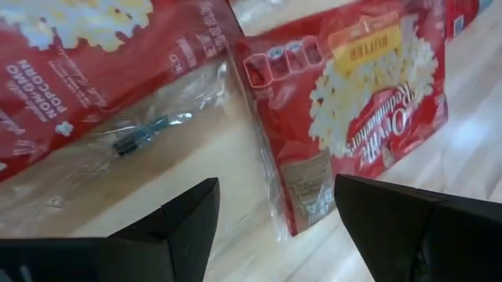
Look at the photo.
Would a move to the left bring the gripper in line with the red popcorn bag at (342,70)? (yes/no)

No.

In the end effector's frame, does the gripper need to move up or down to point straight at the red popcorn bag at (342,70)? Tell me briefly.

It's up.

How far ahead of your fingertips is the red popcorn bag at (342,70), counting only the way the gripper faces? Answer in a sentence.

The axial distance from the jaws to the red popcorn bag at (342,70) is 3.9 cm.

